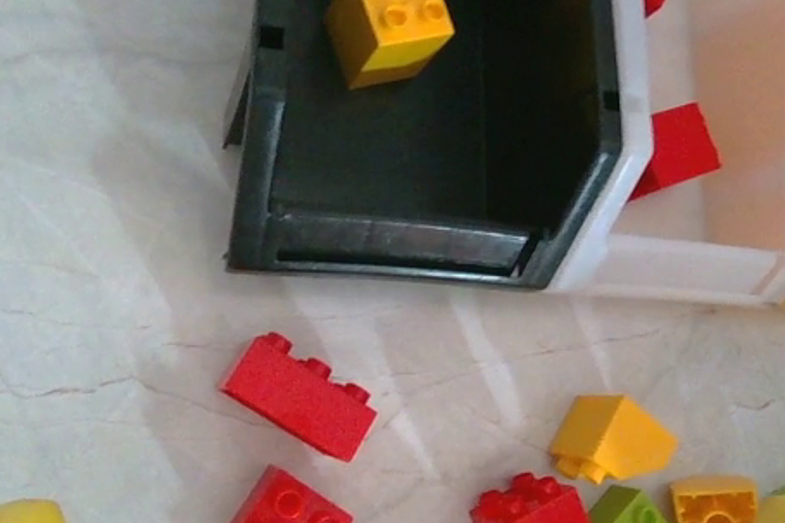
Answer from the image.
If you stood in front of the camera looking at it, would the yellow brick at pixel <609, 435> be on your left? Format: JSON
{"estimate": "yes"}
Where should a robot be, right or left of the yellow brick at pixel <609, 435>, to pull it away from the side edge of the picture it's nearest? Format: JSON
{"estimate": "left"}
